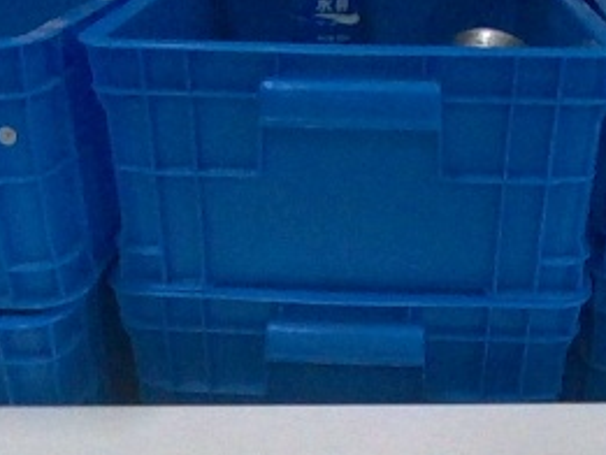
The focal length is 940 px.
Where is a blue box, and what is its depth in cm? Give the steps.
Location: (402, 163)
Endpoints: (109, 120), (599, 125)
Apparent size = sqrt((599 - 109)^2 + (125 - 120)^2) = 490 px
Physical size: about 28.8 cm
Distance = focal length * physical size / apparent size = 940 * 28.8 / 490 = 55.2 cm
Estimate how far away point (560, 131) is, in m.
0.55
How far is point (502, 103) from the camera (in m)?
0.54
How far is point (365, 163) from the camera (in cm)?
56.1
